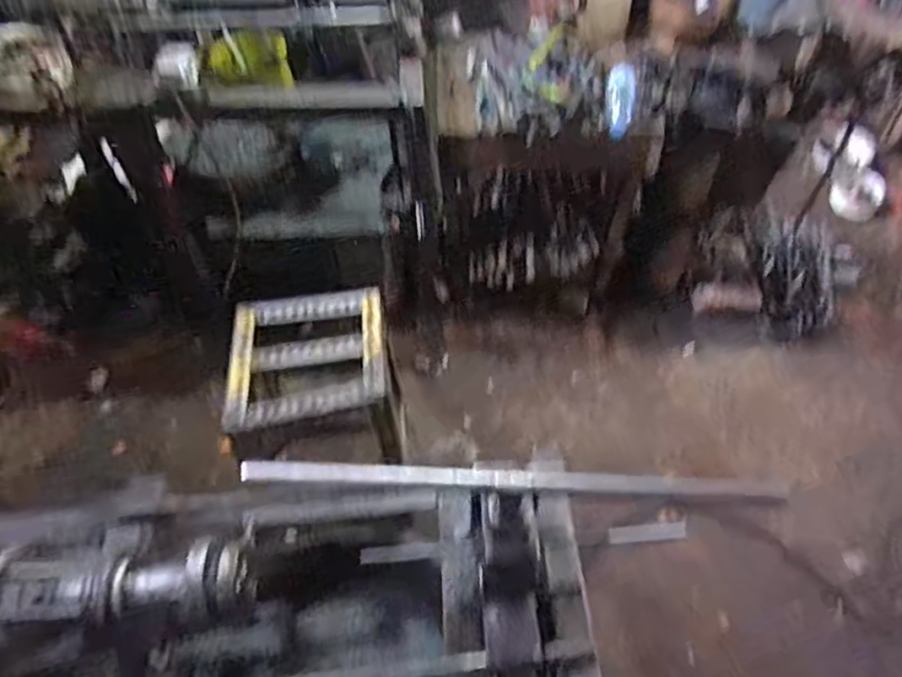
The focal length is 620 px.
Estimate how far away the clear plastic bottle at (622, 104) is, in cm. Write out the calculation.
Edges: (620, 61), (620, 138)
Physical size ≈ 17.1 cm
Size in the image = 138 − 61 = 77 px
Distance from the camera = focal length × physical size ÷ size in the image = 620 × 17.1 ÷ 77 = 137.7 cm
